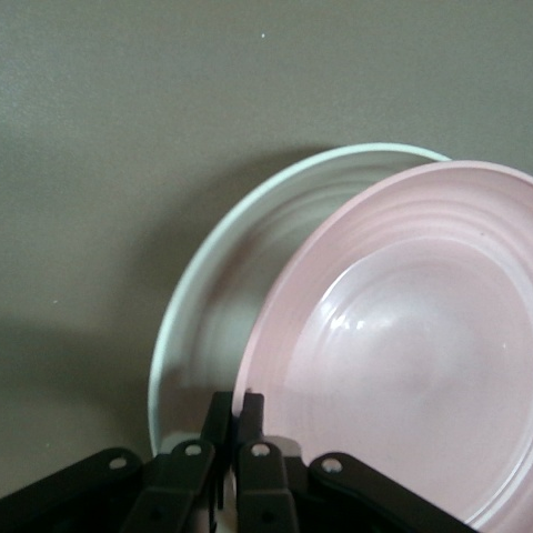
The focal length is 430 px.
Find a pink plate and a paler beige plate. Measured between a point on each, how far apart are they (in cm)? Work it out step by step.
Pink plate: pixel (439, 354), depth ≈ 20.1 cm
Paler beige plate: pixel (222, 288), depth ≈ 19.5 cm
Difference across the image ≈ 10.5 cm
Depth difference = 20.1 − 19.5 = 0.6 cm
Distance = √(difference across the image² + depth difference²) = √(10.5² + 0.6²) = 10.5 cm
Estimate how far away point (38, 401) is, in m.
0.188
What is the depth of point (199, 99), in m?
0.176
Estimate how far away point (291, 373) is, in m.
0.181
